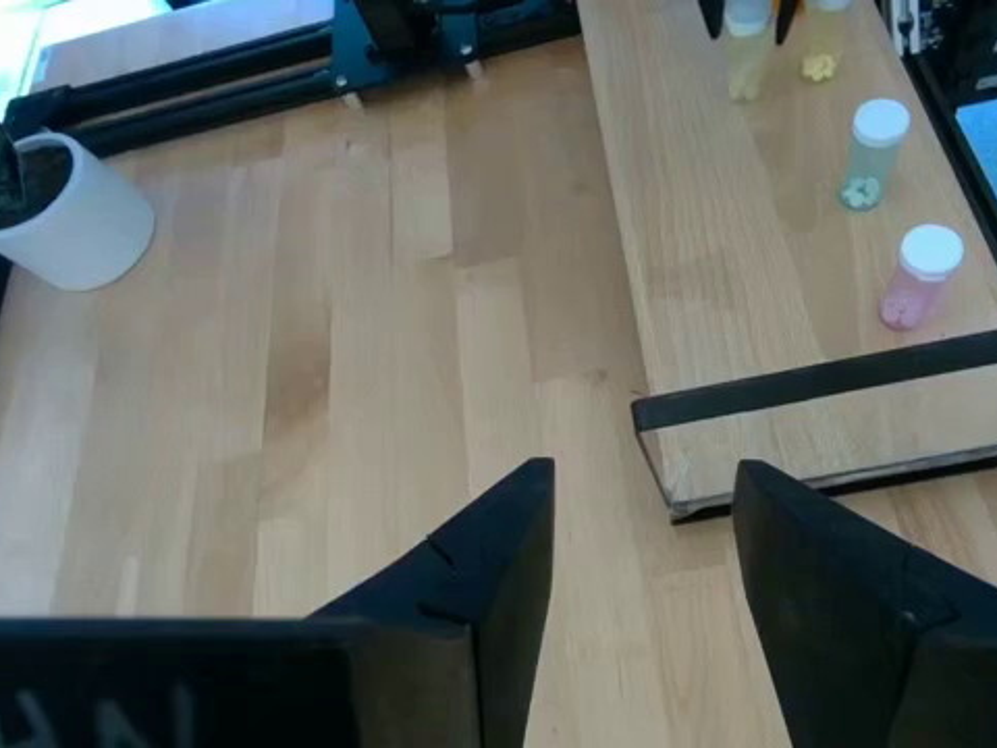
Horizontally, the tiny bottle near (742, 61) is offset from the gripper to the right.
The distance separating the small bottle near (881, 121) from the fingertips is 304 mm.
The off-center distance of the pink bottle near (933, 246) from the gripper centerline is 147 mm right.
From the look of it, the pink bottle near (933, 246) is 303 mm from the camera.
